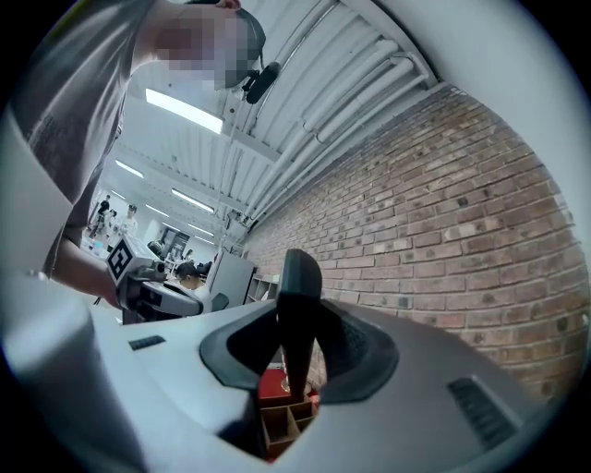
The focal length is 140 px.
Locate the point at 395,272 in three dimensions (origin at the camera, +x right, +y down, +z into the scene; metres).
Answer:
(0.406, 0.171, 0.504)

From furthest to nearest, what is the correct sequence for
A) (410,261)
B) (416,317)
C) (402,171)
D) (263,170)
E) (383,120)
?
1. (263,170)
2. (383,120)
3. (402,171)
4. (410,261)
5. (416,317)

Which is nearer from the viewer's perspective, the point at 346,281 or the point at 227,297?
the point at 346,281

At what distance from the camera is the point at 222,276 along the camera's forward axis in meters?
1.759

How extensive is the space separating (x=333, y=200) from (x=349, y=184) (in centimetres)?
18.3

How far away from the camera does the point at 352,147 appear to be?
3.939 feet

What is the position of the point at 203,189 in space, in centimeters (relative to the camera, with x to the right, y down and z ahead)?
(-237.0, -103.6, 300.4)

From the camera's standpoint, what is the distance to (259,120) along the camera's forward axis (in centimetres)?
147.3

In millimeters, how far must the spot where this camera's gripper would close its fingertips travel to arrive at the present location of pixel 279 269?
1405

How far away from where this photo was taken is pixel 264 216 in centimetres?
321.6

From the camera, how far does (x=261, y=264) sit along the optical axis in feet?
6.635

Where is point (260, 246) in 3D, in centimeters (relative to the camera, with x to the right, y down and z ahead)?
(-69.2, 26.9, 248.2)

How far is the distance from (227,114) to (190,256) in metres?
5.082

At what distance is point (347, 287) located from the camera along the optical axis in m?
0.676

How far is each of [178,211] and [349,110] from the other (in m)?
5.657

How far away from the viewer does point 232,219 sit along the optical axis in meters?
3.754

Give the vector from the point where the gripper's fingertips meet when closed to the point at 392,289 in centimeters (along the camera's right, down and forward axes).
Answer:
(39.2, 18.6, 37.7)

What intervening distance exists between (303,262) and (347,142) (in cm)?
152.2

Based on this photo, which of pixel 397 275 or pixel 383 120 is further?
pixel 383 120

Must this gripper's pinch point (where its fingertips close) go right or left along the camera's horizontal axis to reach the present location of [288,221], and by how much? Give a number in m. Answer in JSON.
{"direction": "left", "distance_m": 0.126}

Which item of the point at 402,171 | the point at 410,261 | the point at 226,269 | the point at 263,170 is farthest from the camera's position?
the point at 263,170

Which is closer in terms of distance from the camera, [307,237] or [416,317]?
[416,317]

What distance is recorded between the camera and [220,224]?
4.138 metres

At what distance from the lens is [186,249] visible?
4.504 metres

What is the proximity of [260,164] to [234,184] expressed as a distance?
1004 mm

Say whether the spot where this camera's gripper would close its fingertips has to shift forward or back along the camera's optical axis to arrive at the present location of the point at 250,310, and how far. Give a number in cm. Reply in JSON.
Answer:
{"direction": "back", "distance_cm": 3.0}

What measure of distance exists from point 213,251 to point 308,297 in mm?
5919
